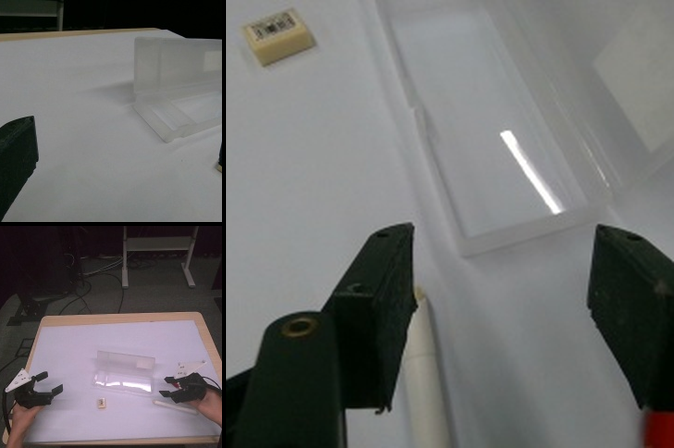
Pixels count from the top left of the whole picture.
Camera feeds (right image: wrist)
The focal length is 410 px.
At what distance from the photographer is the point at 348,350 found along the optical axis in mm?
75

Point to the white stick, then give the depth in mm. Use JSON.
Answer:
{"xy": [428, 373], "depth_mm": 155}

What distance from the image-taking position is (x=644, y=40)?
0.160 metres

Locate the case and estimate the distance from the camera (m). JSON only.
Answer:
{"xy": [507, 140], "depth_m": 0.212}

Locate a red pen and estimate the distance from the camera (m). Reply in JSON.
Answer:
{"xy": [663, 426], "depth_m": 0.142}

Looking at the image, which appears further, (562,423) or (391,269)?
(562,423)

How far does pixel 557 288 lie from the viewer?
0.574 feet

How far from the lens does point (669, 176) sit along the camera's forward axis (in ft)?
0.661

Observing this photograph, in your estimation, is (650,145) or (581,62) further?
(581,62)

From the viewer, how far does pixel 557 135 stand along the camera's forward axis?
0.700 ft

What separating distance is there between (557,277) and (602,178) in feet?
0.196

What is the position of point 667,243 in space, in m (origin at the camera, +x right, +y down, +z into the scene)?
(0.101, 0.009, 0.184)

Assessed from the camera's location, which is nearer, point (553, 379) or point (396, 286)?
point (396, 286)

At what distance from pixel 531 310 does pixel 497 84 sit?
130 mm

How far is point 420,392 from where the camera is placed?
0.153 meters

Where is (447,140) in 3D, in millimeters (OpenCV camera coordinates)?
(-1, -43, 212)

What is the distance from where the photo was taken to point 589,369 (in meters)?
0.160

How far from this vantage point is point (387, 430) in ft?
0.492

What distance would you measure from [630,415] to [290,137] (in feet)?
0.665

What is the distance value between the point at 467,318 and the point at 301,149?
121 mm
